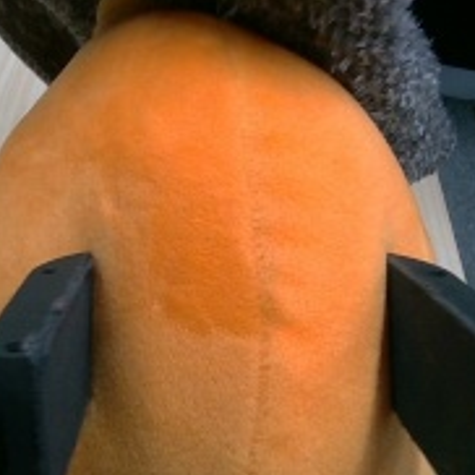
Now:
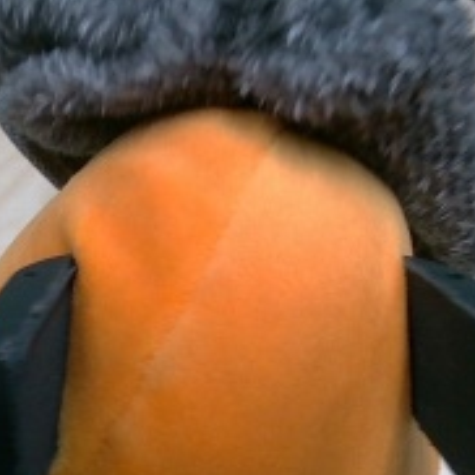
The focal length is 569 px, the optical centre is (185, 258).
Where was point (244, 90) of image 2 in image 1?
moved
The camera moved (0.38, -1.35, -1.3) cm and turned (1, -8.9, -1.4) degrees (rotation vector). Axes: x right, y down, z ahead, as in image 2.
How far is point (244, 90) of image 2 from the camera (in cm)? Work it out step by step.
In image 1: it moved, so can't triangulate
Depth by eye ≈ 9.7 cm
